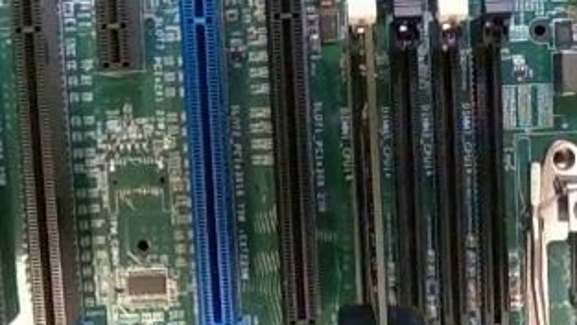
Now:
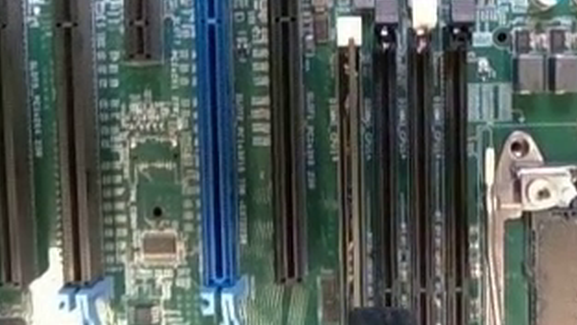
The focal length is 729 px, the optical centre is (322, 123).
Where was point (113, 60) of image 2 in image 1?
[85, 69]
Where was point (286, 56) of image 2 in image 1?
[289, 59]
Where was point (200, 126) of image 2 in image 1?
[190, 144]
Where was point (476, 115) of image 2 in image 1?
[512, 122]
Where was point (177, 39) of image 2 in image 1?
[161, 43]
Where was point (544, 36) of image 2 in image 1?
out of view
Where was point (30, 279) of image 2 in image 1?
out of view
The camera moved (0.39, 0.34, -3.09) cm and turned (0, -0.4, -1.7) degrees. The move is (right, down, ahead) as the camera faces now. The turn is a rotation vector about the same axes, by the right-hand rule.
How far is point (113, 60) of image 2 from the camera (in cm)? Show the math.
Match in image 1: (85, 69)
Lens distortion: small
Without the rotation = (85, 69) rotated by (0, 0.4, 1.7) degrees = (92, 62)
Shift in x = 92 - 113 = -21 px
Pixels from centre = 92 - 322 = -230 px
Depth = (focal length · move right - pixels from centre · move ahead) / shift = (729 · 0.39 - (-230) · (-3.09)) / (-21) = (284.31 - 710.7) / (-21) = -426.39 / (-21) = 20.3 cm
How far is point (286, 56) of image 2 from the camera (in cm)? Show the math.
Match in image 1: (289, 59)
Lens distortion: small
Without the rotation = (289, 59) rotated by (0, 0.4, 1.7) degrees = (296, 58)
Shift in x = 296 - 286 = 10 px
Pixels from centre = 296 - 322 = -26 px
Depth = (focal length · move right - pixels from centre · move ahead) / shift = (729 · 0.39 - (-26) · (-3.09)) / 10 = (284.31 - 80.34) / 10 = 203.97 / 10 = 20.4 cm
